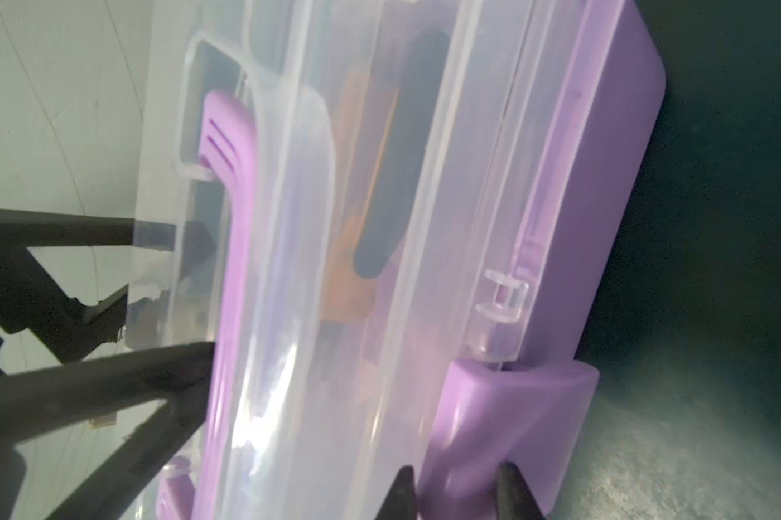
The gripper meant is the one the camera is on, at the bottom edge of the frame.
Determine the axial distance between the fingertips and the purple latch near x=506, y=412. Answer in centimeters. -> roughly 0.9 centimeters
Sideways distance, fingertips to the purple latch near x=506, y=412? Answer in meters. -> right by 0.016 meters
